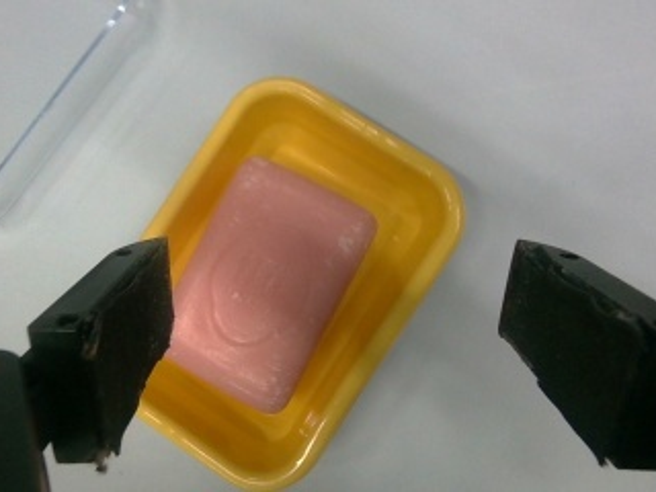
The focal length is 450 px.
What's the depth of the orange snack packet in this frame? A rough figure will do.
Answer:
I can't spot any orange snack packet.
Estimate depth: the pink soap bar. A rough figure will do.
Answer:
0.15 metres
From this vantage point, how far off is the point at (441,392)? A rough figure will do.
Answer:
0.19 metres
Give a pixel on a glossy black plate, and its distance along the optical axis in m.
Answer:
This photo doesn't show any glossy black plate.
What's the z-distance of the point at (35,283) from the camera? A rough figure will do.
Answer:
0.18 metres
